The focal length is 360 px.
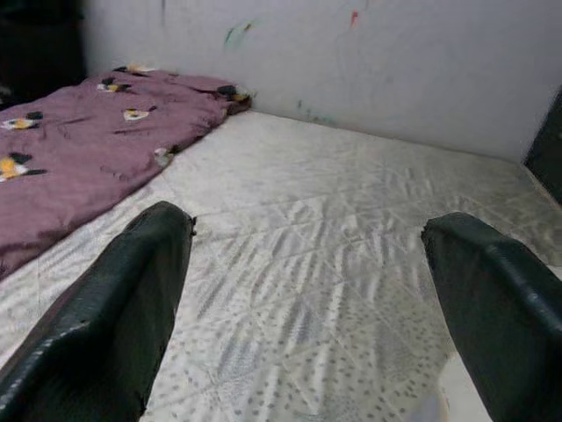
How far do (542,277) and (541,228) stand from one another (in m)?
1.028

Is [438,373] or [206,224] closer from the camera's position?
[438,373]

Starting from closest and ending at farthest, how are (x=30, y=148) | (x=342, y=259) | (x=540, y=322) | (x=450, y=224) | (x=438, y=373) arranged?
(x=540, y=322)
(x=450, y=224)
(x=438, y=373)
(x=342, y=259)
(x=30, y=148)

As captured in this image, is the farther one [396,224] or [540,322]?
[396,224]

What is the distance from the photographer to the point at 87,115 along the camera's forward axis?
3.672 feet

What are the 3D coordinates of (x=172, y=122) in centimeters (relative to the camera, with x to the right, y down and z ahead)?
(-33.6, -26.9, 112.6)

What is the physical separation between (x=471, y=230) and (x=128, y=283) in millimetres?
75

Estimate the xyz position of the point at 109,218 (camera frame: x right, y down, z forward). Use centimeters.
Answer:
(-35.3, 2.0, 74.5)

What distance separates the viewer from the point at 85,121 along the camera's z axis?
1.084 metres

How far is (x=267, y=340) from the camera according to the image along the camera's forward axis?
1.751ft

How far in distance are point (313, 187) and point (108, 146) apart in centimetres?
56.3

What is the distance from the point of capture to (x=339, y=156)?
3.703ft

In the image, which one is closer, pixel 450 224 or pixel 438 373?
pixel 450 224

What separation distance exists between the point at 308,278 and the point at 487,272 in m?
0.593

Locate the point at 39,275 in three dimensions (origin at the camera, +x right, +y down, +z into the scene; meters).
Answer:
(-0.398, 0.111, 0.597)

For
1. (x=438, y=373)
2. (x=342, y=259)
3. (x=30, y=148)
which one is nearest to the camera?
(x=438, y=373)

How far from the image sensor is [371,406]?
46.6cm

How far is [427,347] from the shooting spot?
0.555 m

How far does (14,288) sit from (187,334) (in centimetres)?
29.2

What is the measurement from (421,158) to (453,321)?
119.6 centimetres

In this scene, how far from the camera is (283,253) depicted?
27.73 inches

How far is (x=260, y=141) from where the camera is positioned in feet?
3.819

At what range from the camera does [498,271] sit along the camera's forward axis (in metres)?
0.070
